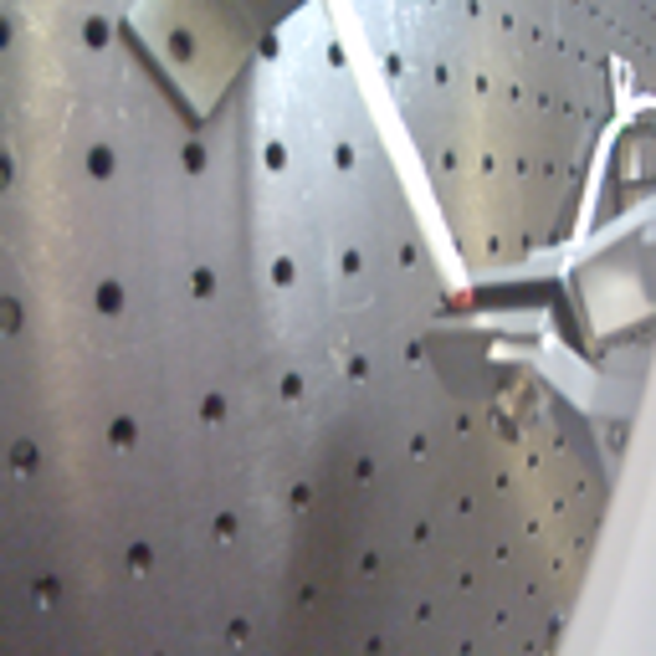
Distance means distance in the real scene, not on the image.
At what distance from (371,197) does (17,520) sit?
0.126 metres

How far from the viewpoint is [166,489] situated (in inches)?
5.24

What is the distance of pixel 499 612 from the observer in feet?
0.760

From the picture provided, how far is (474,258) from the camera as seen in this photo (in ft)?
0.674

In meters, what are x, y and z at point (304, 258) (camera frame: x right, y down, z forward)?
(-0.008, -0.016, 0.158)

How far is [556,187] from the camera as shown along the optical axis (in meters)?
0.245

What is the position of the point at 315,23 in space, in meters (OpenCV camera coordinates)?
(-0.006, -0.072, 0.157)

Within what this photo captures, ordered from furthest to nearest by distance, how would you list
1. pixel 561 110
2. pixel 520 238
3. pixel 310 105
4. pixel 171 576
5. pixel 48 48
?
pixel 561 110, pixel 520 238, pixel 310 105, pixel 171 576, pixel 48 48

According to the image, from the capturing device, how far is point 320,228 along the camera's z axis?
0.161 m

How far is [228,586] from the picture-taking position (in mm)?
144

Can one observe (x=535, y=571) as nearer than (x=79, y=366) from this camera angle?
No

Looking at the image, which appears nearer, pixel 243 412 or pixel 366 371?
pixel 243 412

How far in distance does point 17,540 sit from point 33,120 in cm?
7.4

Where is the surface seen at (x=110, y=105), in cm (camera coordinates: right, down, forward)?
(-5.5, -4.2, 12.1)

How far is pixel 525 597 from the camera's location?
241 mm

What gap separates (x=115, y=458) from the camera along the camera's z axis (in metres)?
0.125

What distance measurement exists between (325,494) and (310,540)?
0.012m

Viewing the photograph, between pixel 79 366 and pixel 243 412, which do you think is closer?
pixel 79 366

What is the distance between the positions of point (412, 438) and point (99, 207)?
119mm

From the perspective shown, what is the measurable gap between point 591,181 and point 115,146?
0.768 feet

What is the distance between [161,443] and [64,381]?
0.092 ft

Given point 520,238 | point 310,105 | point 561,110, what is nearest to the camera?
point 310,105

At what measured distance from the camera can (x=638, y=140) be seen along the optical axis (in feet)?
0.953
